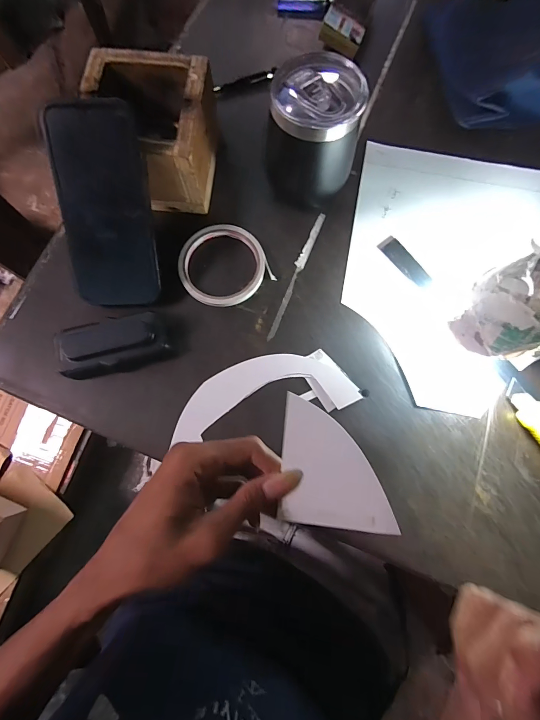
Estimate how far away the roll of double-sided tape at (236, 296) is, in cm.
35.3
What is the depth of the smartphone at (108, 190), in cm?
30.6
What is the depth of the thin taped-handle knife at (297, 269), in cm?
35.3
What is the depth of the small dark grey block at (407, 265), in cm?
35.5
